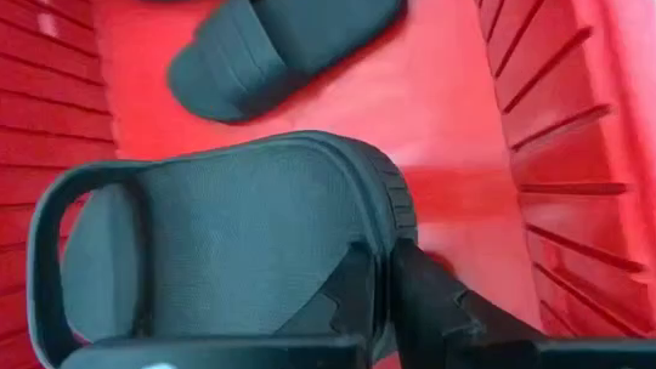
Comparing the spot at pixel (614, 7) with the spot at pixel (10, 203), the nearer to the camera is the spot at pixel (614, 7).
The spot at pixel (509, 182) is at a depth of 327 mm.
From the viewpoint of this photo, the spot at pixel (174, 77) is 394 mm away.
